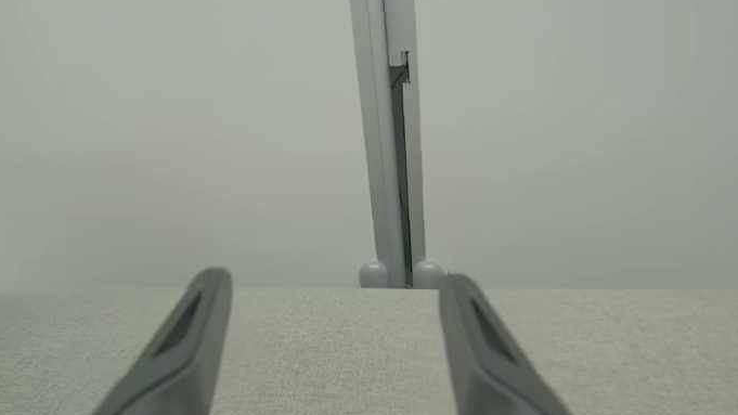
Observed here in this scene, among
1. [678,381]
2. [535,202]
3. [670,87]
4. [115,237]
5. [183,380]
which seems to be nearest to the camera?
[183,380]

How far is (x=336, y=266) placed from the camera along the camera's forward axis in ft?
2.30

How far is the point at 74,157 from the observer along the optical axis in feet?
2.31

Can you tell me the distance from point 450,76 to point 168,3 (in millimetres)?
330

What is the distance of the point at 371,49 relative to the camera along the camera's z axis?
599 millimetres

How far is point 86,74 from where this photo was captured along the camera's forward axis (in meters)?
0.66

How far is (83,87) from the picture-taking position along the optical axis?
664mm

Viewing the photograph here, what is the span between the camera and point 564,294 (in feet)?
1.27

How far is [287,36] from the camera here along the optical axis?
1.982 ft

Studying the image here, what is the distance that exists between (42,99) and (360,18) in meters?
0.43

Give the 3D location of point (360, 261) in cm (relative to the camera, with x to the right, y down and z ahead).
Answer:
(-1.2, 7.1, 69.3)

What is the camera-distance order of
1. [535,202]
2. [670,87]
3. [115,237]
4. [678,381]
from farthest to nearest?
[115,237] > [535,202] > [670,87] > [678,381]

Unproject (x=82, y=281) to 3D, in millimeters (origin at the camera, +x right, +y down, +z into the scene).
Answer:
(-441, 112, 780)

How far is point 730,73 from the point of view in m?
0.55

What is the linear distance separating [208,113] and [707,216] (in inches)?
23.08

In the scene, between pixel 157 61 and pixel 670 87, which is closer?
pixel 670 87

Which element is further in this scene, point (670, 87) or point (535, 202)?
point (535, 202)

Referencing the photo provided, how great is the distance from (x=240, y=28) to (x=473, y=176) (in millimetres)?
314

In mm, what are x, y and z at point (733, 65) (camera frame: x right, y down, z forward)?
(357, -139, 543)

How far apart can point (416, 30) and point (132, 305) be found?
1.299 feet

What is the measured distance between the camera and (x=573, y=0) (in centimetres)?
54.6

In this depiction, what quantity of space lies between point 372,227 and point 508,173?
0.579 feet

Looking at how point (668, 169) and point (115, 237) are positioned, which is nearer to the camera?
point (668, 169)
